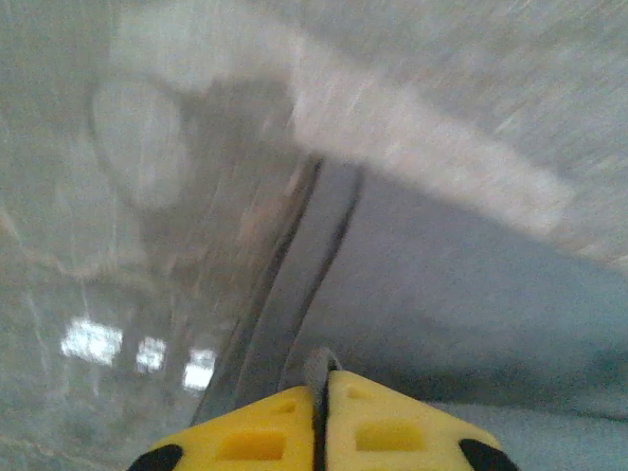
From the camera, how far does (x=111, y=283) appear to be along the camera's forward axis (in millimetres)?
113

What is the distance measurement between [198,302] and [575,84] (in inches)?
4.99

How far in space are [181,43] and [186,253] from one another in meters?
0.05

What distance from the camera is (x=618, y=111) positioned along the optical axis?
0.414ft

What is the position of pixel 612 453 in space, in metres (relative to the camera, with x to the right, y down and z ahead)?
(0.110, 0.080, 0.151)

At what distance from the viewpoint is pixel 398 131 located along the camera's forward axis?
0.12 meters

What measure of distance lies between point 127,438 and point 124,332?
0.116 ft

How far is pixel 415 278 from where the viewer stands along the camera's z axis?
0.405 ft

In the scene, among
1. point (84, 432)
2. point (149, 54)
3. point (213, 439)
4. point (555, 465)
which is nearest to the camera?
point (213, 439)

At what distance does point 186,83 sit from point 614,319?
0.15 meters

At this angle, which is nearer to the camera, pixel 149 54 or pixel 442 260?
pixel 149 54

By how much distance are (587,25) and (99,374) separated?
0.562 feet

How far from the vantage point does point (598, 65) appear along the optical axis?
0.398 feet

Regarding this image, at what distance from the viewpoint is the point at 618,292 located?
0.14 meters

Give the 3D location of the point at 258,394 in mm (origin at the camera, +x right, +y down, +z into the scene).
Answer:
(-16, 48, 124)

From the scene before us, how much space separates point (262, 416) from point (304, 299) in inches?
2.01

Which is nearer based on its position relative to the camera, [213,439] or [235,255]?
[213,439]

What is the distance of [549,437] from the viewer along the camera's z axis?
0.14 meters

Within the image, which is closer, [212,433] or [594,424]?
[212,433]

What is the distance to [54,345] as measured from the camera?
11.4 cm

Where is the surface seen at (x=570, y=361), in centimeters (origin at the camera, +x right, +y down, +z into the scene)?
(8.8, 4.3, 14.2)

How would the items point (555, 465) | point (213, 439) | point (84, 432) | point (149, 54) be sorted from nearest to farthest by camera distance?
point (213, 439)
point (149, 54)
point (84, 432)
point (555, 465)

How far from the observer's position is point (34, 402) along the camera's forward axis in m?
0.12
